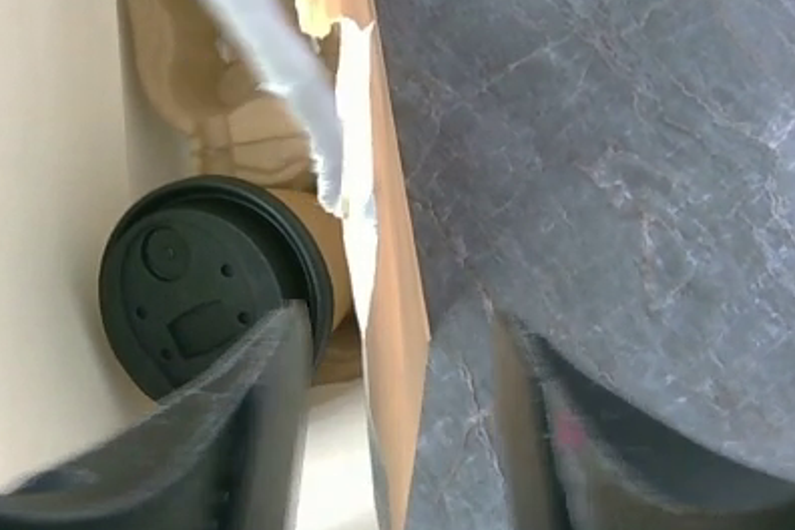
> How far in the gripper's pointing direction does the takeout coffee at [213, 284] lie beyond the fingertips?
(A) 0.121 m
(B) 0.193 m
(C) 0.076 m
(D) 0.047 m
(C) 0.076 m
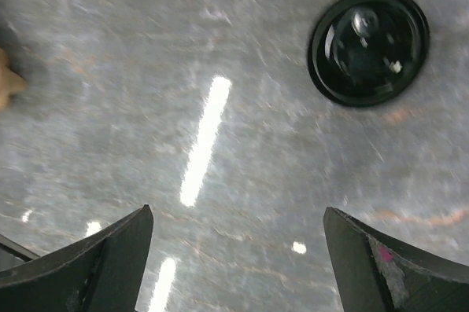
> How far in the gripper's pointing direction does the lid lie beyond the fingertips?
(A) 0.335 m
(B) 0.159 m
(B) 0.159 m
